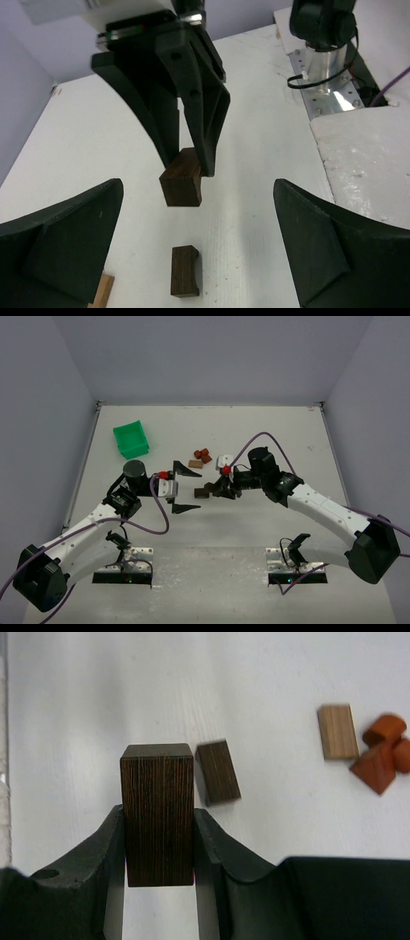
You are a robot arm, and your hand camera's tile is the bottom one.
To fit around the tan block near (337, 731), the fingers should spread 3.5 cm.
The distance between the lens and the tan block near (337, 731) is 32.5 cm.
Looking at the dark brown block near (157, 783) and the counter near (80, 690), the one further back is the counter.
